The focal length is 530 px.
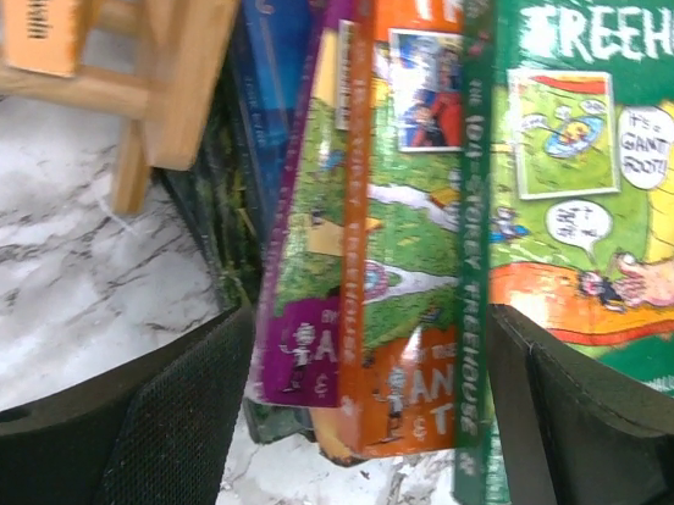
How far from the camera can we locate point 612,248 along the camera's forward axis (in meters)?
0.16

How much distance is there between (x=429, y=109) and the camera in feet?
0.54

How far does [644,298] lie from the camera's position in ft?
0.54

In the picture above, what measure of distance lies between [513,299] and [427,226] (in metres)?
0.04

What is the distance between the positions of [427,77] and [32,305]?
0.21m

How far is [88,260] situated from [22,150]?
0.06 meters

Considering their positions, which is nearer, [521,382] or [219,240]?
[521,382]

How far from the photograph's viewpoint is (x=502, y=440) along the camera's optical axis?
0.12 metres

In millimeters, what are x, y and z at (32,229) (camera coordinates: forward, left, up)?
(260, 140, 11)

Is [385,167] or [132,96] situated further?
[132,96]

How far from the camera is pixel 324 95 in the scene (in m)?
0.18

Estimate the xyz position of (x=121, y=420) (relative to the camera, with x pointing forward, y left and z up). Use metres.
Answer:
(0.078, 0.030, -0.024)

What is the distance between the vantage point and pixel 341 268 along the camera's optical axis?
0.18m

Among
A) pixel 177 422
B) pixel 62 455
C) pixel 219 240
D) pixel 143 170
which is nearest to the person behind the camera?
pixel 62 455

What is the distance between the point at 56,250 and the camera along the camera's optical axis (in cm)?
26.4

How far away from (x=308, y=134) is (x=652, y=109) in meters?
0.12

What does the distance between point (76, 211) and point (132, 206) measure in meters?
0.03

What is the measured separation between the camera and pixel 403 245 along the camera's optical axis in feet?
0.53

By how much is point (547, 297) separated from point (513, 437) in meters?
0.06

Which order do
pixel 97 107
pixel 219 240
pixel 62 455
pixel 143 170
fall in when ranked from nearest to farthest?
pixel 62 455 < pixel 97 107 < pixel 143 170 < pixel 219 240

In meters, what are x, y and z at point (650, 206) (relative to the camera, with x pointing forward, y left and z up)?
(0.166, -0.104, 0.015)

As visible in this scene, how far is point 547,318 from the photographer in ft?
0.50

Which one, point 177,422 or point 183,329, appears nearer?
point 177,422
